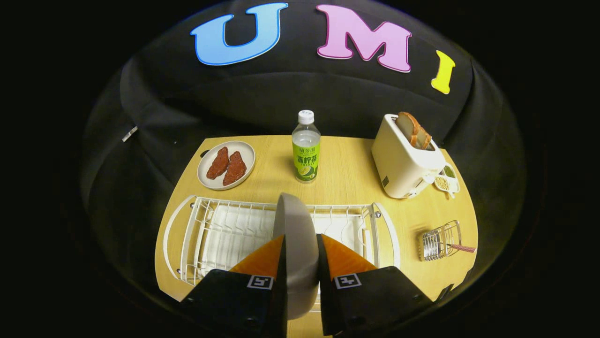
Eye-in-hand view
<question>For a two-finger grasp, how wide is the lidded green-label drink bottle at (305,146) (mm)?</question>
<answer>About 56 mm.</answer>
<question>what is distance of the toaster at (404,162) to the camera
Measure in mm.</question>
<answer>287 mm.</answer>
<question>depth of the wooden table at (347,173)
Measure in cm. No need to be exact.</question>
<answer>44 cm from the camera.</answer>
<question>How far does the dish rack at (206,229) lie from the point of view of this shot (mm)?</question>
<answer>307 mm from the camera.</answer>
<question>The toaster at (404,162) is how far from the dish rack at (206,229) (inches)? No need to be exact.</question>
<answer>Roughly 20 in in a straight line.</answer>
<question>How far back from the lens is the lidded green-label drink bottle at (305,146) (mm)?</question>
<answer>The lidded green-label drink bottle at (305,146) sits about 306 mm away.</answer>
